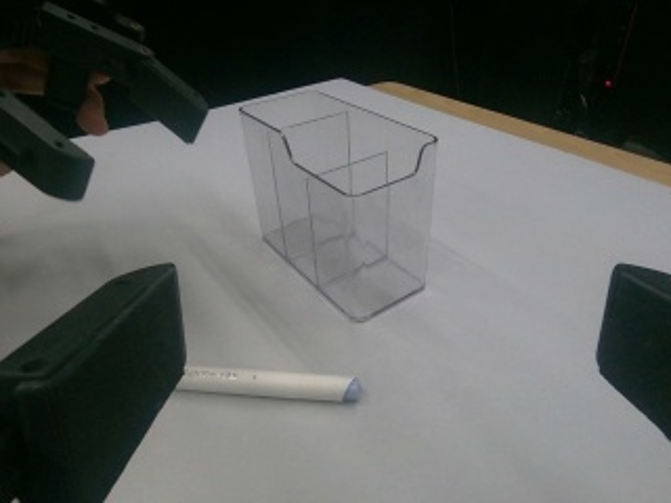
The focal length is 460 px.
The pen at (271, 384) is at a depth of 227 millimetres.
The 3D distance between the point at (466, 420) and the box at (342, 198) comes to 123 millimetres.
The distance separating the pen at (271, 384) and the point at (651, 51) is roughly 2253 millimetres.
In camera coordinates, the point at (275, 216) has a depth of 311 millimetres.
Relative to the camera, the point at (453, 273) sits at a depth of 311 millimetres.
